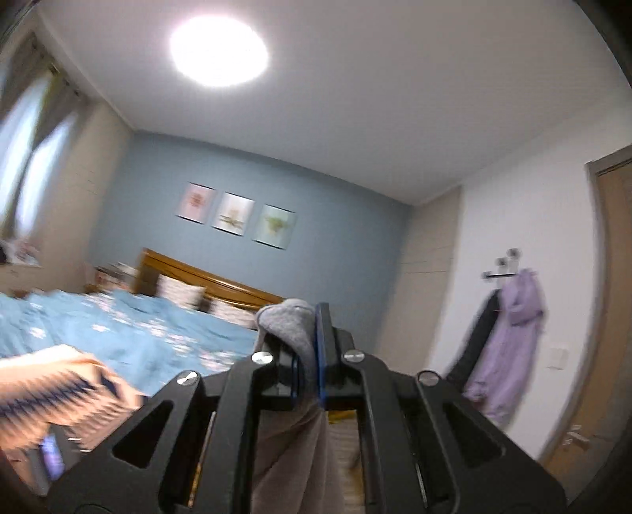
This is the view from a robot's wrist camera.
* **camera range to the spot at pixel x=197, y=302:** 2.03 m.
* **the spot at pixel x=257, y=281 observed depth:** 2.30 m.
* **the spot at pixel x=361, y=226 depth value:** 2.47 m.
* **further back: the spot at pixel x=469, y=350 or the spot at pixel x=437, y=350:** The spot at pixel x=437, y=350.
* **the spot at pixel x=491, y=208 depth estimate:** 1.25 m.
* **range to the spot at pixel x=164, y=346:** 1.10 m.
